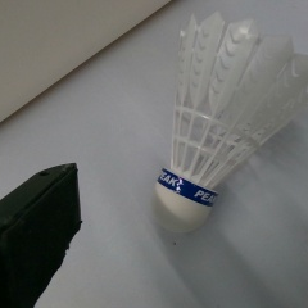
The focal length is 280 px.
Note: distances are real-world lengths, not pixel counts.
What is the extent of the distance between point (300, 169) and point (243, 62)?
62mm

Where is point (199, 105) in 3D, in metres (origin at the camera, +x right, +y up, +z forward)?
(0.017, 0.018, 0.102)

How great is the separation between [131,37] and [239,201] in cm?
12.8

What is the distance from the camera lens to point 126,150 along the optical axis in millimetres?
153

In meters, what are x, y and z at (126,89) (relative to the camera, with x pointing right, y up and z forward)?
(-0.016, 0.039, 0.171)

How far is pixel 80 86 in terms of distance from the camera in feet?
0.597

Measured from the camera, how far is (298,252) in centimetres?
11.0

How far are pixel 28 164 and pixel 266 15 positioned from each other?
167mm

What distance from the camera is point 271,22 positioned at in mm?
161

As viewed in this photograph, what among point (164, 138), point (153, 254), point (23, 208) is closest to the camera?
point (23, 208)

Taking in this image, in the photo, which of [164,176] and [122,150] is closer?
[164,176]

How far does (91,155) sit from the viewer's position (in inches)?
6.22

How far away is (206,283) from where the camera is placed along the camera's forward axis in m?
0.116

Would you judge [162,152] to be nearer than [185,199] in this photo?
No

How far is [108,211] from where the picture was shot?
142 millimetres

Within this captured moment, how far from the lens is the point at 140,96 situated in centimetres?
16.5

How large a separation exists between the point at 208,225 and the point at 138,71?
0.337 feet
